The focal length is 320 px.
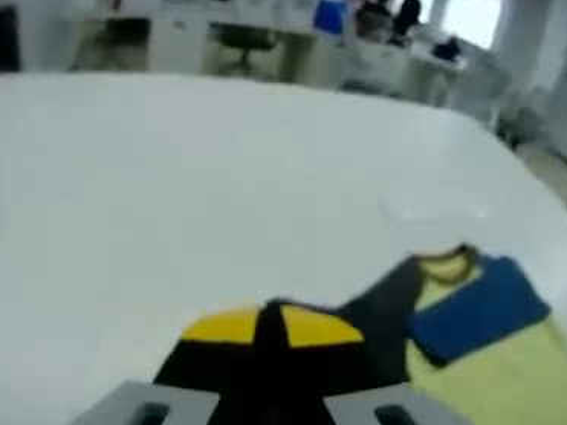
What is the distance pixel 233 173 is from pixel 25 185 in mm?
369

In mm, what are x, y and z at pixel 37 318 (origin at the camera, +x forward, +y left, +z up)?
(275, 272, -131)

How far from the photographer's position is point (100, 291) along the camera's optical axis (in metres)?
0.330

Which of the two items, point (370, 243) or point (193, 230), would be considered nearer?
point (193, 230)

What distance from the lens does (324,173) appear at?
0.613 m

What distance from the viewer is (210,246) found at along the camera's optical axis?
1.393 feet

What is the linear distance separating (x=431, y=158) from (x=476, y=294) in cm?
43.6

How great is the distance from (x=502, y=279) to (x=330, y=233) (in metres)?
0.322

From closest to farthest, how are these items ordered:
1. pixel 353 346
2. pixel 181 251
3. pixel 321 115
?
1. pixel 353 346
2. pixel 181 251
3. pixel 321 115

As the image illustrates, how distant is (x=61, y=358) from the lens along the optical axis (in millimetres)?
255

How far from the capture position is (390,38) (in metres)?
2.293

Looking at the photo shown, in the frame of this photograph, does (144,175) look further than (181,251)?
Yes

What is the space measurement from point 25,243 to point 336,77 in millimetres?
2119

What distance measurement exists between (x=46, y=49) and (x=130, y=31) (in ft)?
4.170

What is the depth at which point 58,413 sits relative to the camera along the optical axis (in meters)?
0.211

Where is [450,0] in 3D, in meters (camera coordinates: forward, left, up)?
(4.327, -3.070, 3.636)

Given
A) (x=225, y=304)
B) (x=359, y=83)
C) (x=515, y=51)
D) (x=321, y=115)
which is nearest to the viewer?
(x=225, y=304)

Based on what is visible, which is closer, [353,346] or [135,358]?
[353,346]

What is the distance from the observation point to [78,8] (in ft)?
5.159

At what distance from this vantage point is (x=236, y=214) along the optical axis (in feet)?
1.577

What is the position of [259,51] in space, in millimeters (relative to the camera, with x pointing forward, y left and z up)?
(2945, 234, 1595)

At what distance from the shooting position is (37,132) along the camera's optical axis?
0.525 meters

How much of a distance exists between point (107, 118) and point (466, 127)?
1174mm
